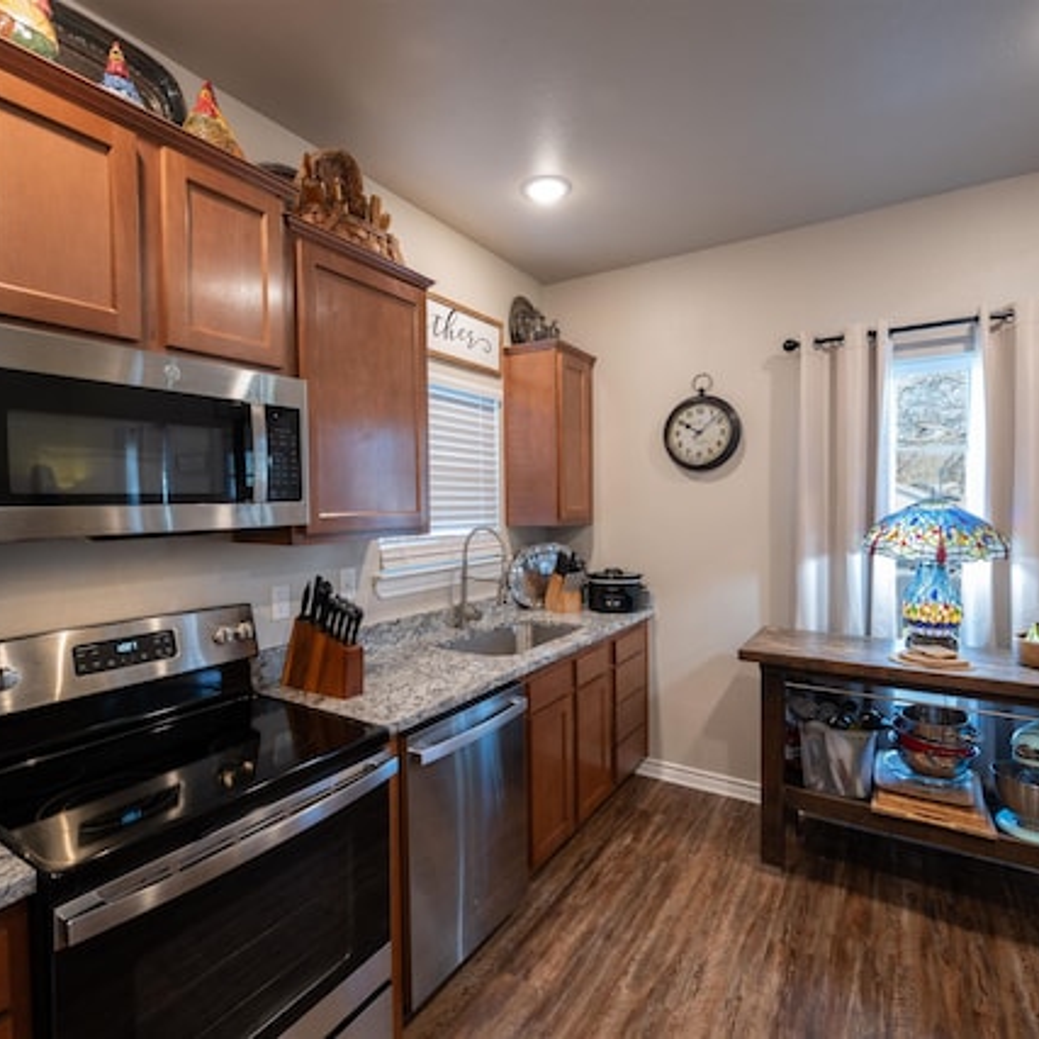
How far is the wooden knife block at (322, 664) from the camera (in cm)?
186.9
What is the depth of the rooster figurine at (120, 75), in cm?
144.1
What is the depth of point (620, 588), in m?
3.24
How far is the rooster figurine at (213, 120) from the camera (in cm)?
160.7
